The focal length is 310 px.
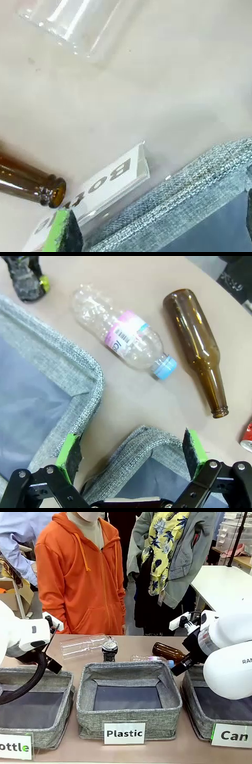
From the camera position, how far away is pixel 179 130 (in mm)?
245

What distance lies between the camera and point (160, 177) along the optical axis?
244 mm

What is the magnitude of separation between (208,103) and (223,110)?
1.3cm

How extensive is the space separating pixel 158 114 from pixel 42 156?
0.110m

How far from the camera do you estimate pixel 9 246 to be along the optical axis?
268mm

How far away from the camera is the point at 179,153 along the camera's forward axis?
0.798 ft

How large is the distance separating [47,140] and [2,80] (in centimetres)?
8.0

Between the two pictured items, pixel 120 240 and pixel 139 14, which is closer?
pixel 120 240

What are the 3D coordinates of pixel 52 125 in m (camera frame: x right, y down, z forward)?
(-0.066, -0.001, 0.270)

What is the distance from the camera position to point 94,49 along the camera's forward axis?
0.269 meters

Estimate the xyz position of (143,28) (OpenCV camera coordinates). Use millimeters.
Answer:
(15, -86, 261)

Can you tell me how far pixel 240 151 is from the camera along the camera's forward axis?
0.164 metres

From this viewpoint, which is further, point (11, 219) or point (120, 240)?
point (11, 219)

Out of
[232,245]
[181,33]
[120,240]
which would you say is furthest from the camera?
[181,33]

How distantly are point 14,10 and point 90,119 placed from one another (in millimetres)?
147

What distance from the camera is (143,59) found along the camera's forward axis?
0.846 feet

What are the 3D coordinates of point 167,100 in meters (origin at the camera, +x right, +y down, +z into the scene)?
(0.034, -0.021, 0.250)

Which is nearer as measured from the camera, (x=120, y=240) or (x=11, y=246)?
(x=120, y=240)

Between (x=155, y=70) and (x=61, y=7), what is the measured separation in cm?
11.4

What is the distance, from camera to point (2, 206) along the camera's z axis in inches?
10.76

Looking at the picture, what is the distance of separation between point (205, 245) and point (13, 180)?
162 millimetres

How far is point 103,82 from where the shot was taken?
0.264 m

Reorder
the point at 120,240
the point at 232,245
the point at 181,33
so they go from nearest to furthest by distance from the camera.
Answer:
the point at 120,240 < the point at 232,245 < the point at 181,33
